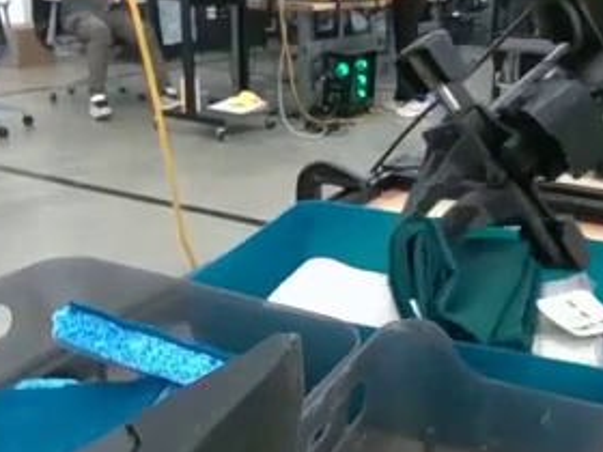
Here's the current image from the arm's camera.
Under 200 millimeters from the camera, the point at 427,412? No
Can you estimate how far the point at 265,168 is from the point at 281,13 in mm? 1285
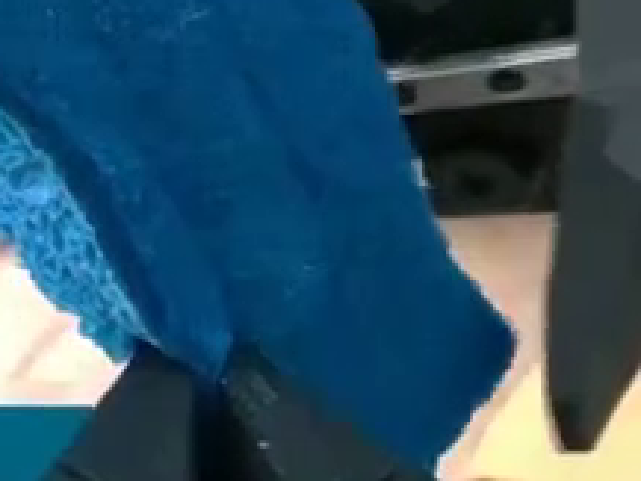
Under 55 millimeters from the camera, the point at 376,370? No
Can you estimate how far the point at 4,4 is from the point at 358,116 in mm? 52
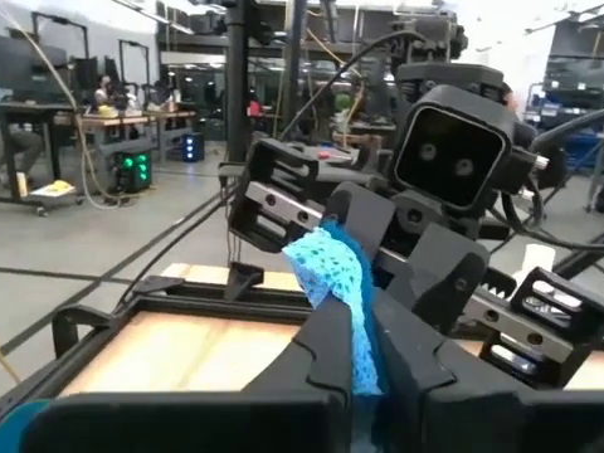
Under 7000 millimeters from the camera, the point at 200,253? Yes
Can you estimate how far the point at 164,229 is from the point at 38,210 in mm? 1211
